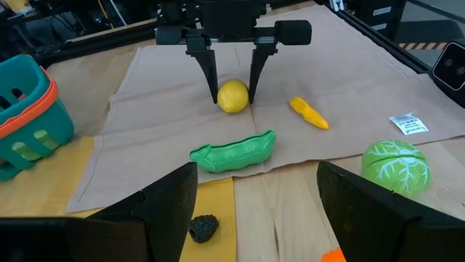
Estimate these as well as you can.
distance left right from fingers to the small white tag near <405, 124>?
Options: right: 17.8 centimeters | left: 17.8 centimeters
right: 17.8 centimeters

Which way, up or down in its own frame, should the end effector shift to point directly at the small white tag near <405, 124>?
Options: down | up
down

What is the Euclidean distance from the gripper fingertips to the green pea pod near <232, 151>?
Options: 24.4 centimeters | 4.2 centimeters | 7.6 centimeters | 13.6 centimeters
13.6 centimeters

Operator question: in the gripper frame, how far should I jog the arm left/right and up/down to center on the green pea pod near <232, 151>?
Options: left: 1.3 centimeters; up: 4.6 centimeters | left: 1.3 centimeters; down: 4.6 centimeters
left: 1.3 centimeters; down: 4.6 centimeters

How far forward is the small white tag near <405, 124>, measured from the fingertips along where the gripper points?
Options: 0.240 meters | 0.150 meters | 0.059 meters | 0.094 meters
0.150 meters

